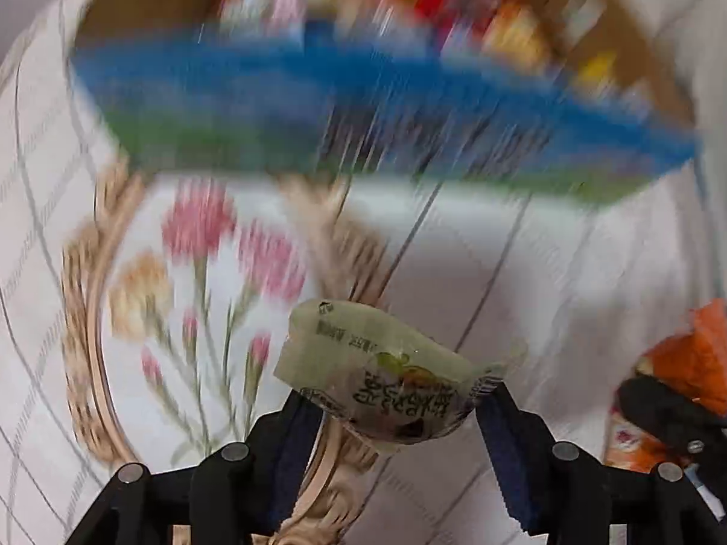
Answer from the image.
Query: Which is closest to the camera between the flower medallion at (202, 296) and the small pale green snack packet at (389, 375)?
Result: The small pale green snack packet, it seems.
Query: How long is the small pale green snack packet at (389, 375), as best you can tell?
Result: Somewhere around 2.2 in.
